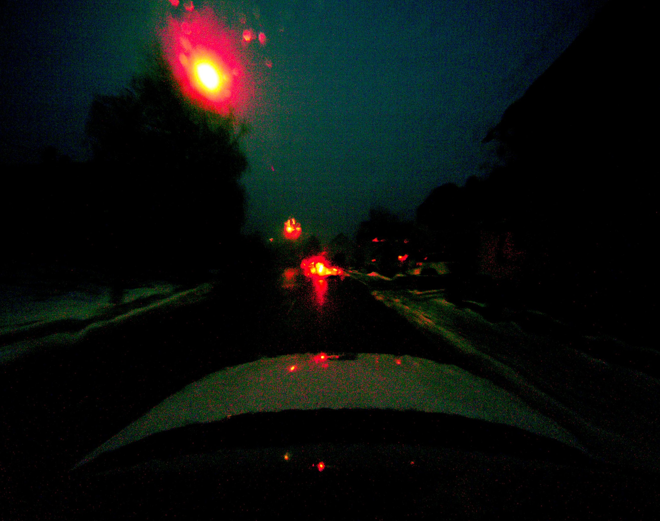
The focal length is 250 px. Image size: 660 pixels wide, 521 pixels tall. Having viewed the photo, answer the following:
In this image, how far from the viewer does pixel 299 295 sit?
35.8 feet

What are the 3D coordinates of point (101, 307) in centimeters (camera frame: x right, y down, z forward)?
(-676, 140, 716)

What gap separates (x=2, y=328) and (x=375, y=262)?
39385 mm

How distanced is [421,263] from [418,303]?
518 cm

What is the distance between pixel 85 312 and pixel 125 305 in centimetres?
137

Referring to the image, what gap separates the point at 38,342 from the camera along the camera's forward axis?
4286 mm

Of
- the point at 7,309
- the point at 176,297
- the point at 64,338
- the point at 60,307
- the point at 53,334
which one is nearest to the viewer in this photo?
the point at 64,338

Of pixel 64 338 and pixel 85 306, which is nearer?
pixel 64 338

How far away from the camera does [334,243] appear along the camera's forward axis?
73.7 m

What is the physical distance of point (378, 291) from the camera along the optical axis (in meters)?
11.7

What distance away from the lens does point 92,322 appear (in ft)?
19.1

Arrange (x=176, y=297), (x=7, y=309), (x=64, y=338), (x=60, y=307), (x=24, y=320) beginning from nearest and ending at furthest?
(x=64, y=338)
(x=24, y=320)
(x=7, y=309)
(x=60, y=307)
(x=176, y=297)

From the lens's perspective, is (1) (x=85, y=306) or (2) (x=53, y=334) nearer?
(2) (x=53, y=334)

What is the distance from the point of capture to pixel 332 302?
9144 millimetres

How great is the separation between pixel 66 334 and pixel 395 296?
9.34m

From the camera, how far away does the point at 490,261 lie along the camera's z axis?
1180 centimetres

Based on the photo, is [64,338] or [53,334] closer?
[64,338]

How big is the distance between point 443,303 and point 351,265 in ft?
90.9

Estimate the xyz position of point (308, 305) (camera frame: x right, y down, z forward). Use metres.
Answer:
(-0.89, 1.57, 8.47)

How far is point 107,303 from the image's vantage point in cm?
757

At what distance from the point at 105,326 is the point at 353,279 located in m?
14.9

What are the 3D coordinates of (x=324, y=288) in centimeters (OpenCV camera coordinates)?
(-55, 156, 1341)

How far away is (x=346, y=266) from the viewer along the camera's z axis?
115 ft
